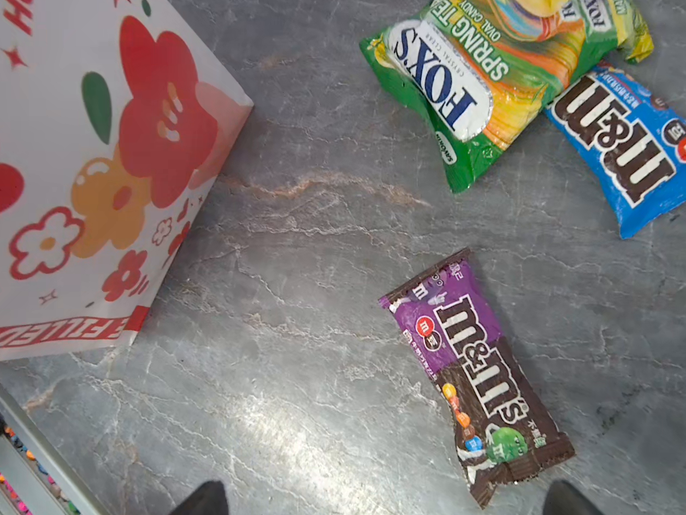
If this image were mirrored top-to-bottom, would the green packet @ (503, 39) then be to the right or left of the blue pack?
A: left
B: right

A: left

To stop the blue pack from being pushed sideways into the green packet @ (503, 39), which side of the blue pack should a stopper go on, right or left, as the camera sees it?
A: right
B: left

B: left

